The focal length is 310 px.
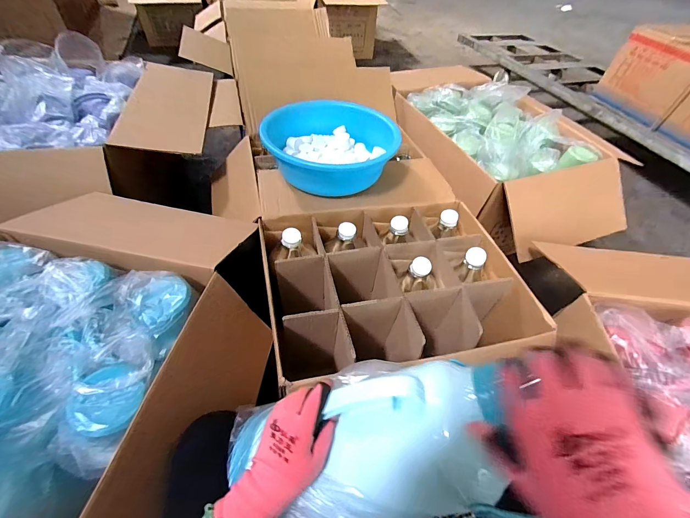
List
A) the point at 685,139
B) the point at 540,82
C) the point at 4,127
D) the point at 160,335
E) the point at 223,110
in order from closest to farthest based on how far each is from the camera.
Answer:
the point at 160,335, the point at 4,127, the point at 223,110, the point at 685,139, the point at 540,82

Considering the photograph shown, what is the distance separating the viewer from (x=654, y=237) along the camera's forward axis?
1410 millimetres

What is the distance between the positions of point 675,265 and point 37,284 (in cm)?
134.3

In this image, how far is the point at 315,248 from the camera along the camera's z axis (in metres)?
0.85

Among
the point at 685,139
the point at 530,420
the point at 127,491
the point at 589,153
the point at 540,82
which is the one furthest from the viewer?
the point at 540,82

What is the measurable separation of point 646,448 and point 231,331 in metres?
0.60

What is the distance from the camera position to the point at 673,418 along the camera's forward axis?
49.1cm

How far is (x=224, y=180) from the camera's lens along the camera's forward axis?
1039 millimetres

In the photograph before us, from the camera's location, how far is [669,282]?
2.402 feet

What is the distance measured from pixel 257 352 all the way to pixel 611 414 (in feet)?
2.08

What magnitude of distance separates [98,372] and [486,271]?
86.4cm

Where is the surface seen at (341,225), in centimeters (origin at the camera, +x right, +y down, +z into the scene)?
(-0.8, -8.7, 79.3)

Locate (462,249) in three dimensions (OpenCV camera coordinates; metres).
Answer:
(0.320, -0.026, 0.833)

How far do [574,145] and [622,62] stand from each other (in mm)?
1077

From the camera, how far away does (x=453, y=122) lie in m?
1.09

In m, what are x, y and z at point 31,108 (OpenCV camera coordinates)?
(-0.938, -0.449, 0.916)

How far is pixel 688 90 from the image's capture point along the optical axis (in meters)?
1.41

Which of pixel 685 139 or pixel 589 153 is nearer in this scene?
pixel 589 153

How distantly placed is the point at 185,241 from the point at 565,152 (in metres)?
1.33

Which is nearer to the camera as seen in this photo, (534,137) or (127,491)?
(127,491)

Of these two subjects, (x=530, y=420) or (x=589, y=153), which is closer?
(x=530, y=420)

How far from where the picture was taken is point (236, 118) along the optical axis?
118.2 centimetres

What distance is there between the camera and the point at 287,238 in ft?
2.50
